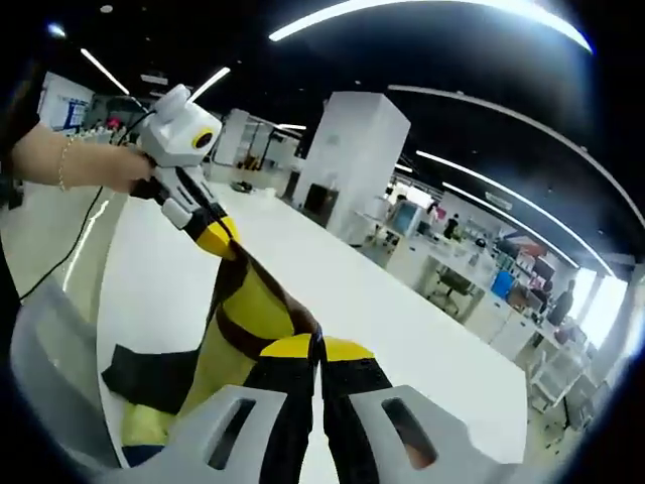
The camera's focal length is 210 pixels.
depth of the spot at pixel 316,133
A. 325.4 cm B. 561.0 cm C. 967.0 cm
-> A. 325.4 cm
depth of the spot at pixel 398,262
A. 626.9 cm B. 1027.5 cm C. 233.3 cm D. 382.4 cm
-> C. 233.3 cm
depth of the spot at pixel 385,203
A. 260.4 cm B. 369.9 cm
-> A. 260.4 cm
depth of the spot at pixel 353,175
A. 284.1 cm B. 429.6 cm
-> A. 284.1 cm
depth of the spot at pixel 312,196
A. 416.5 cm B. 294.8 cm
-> B. 294.8 cm
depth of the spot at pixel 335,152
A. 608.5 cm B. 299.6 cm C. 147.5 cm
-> B. 299.6 cm
